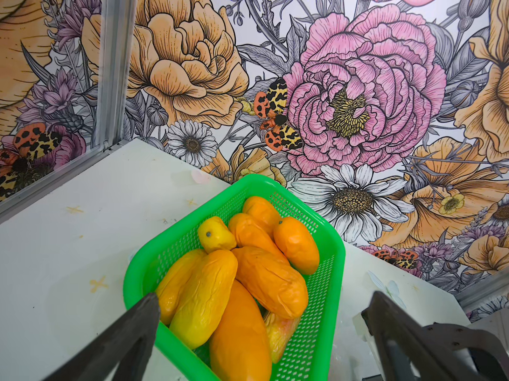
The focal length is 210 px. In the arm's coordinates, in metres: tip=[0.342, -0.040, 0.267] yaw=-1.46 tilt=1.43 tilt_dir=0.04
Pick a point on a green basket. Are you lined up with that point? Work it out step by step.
Green basket: pixel (333, 273)
Where the gripper would land if lowered vertically: below the picture
Gap right in the picture ≈ 0.223 m
Gap up in the picture ≈ 0.181 m
Picture right, in the arm's axes = (cos(yaw), sin(yaw)) = (cos(-1.46), sin(-1.46)) = (0.111, -0.994)
Picture up, in the arm's axes = (-sin(yaw), cos(yaw)) = (0.994, 0.111)
Move = gap right · picture right + gap up · picture up = 0.223 · (0.111, -0.994) + 0.181 · (0.994, 0.111) = (0.205, -0.202) m
Target = tip + move = (0.342, -0.040) + (0.205, -0.202) = (0.547, -0.242) m
Distance to move = √(0.205² + (-0.202)²) = 0.288 m
Lined up (within 0.02 m)? 0.288 ≥ 0.02, so no
